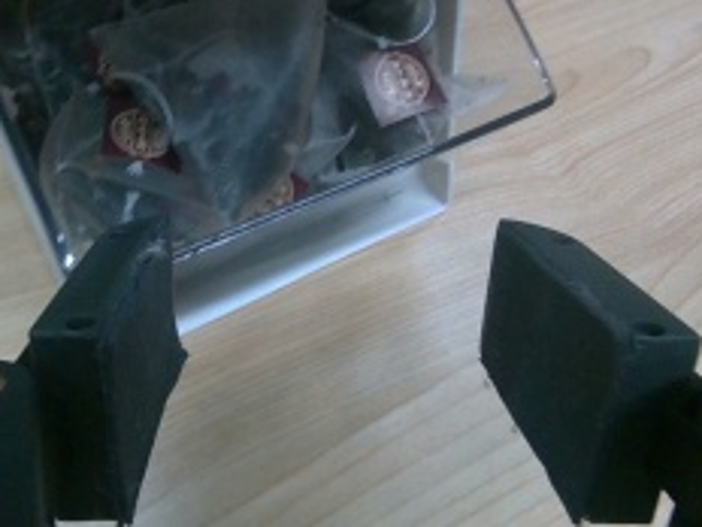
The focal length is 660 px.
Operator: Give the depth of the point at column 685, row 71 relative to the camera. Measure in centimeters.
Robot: Maybe 31.5 cm.
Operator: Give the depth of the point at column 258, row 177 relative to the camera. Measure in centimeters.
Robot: Maybe 15.6 cm.
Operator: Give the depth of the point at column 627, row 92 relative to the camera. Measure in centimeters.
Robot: Maybe 30.3 cm.
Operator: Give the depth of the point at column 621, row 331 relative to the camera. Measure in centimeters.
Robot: Maybe 7.8 cm.
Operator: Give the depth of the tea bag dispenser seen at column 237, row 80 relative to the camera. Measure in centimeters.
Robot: Maybe 15.9 cm.
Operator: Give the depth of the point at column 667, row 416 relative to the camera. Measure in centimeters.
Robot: Maybe 8.0 cm.
